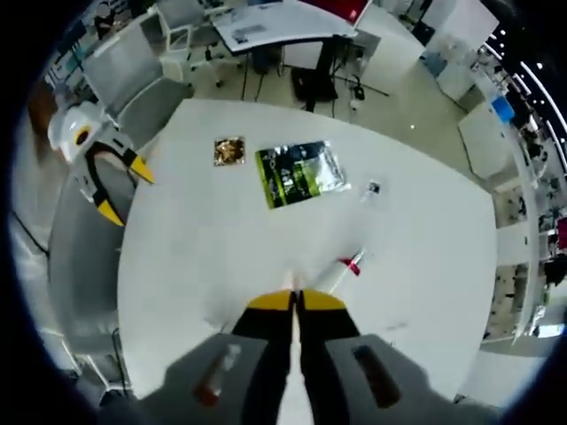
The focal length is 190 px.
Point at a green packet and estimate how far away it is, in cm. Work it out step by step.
Location: (299, 173)
Edges: (261, 181), (336, 160)
Size in the image = √((336 - 261)² + (181 - 160)²) = 78 px
Actual size ≈ 15.3 cm
Distance from the camera = focal length × actual size / size in the image = 190 × 15.3 / 78 = 37.3 cm
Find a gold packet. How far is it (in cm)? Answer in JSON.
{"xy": [229, 150], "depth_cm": 33.8}
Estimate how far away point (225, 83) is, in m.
1.313
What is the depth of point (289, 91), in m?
1.371
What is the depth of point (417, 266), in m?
0.329
